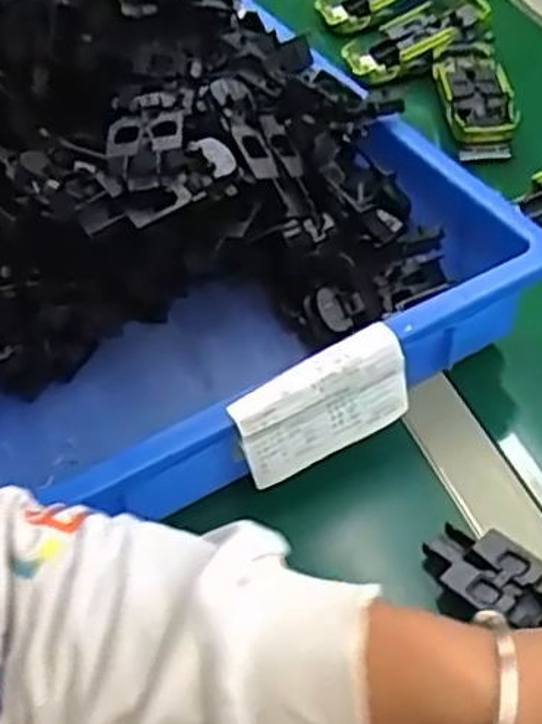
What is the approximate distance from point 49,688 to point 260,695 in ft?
0.258

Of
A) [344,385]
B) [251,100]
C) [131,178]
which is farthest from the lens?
[251,100]

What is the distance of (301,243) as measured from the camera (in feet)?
1.808

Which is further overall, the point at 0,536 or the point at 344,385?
the point at 344,385

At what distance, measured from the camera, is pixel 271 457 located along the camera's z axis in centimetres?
46.2

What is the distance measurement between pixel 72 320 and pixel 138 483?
0.148 meters

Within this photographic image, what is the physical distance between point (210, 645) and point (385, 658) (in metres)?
0.062

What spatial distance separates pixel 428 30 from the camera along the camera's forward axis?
2.609 ft

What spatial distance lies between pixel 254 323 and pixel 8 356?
15.5cm

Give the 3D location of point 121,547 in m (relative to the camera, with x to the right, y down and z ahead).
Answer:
(-0.057, 0.072, 0.329)

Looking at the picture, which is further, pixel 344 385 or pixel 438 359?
pixel 438 359

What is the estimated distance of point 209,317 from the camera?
580 mm

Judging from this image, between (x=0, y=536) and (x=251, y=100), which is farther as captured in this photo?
(x=251, y=100)

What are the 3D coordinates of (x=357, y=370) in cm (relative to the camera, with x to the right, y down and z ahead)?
(4.7, 0.6, 45.6)

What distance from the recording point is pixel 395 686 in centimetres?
29.0

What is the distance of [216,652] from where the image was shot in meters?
0.287

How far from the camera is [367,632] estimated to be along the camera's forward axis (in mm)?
293

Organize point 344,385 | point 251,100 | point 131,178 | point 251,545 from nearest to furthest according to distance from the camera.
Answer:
point 251,545 → point 344,385 → point 131,178 → point 251,100

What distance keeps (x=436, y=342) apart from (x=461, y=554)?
0.429 ft

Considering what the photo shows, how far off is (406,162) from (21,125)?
0.858 ft

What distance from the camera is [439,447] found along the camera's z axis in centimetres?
53.5

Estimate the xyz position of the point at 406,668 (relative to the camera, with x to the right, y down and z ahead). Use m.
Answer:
(0.048, 0.108, 0.289)

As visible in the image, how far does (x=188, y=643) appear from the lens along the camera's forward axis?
0.947 feet
